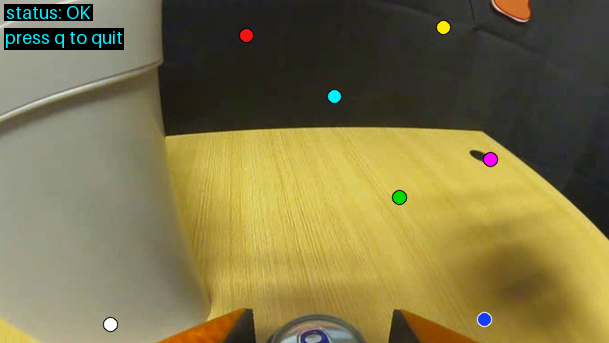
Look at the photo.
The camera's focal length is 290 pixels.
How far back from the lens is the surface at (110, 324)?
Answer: about 6.1 inches
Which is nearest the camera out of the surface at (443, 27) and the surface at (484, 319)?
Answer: the surface at (484, 319)
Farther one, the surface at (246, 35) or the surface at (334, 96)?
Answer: the surface at (334, 96)
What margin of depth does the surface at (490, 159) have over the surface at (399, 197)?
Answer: about 5.6 inches
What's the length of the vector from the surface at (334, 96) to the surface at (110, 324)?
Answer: about 21.8 inches
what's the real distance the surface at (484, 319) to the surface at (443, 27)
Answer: about 23.0 inches
